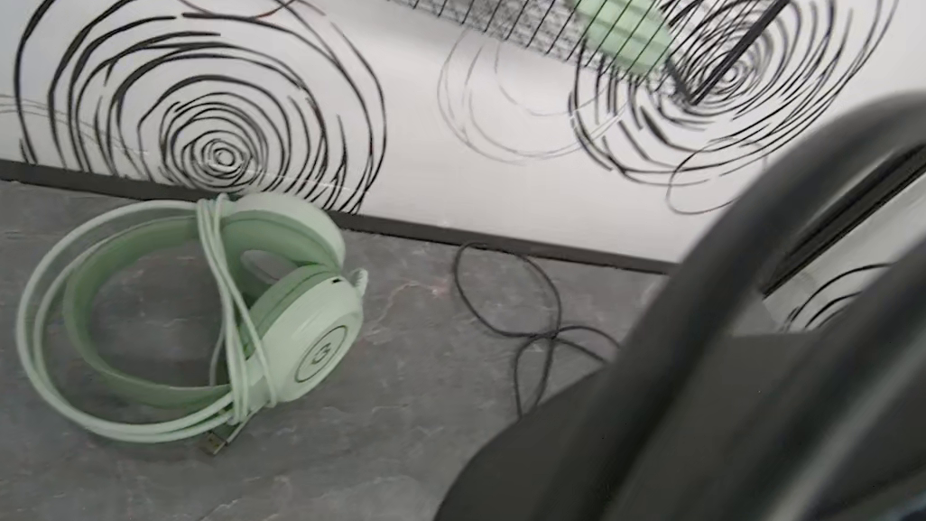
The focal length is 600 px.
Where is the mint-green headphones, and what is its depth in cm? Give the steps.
Position in the image: (284, 339)
Endpoints: (16, 337), (362, 312)
Size in the image = √((362 - 16)² + (337 - 312)²) = 347 px
True size ≈ 22.9 cm
Depth = focal length · true size / size in the image = 600 · 22.9 / 347 = 39.6 cm
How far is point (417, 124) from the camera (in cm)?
59.6
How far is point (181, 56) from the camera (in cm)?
50.2
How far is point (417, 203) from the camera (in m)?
0.671
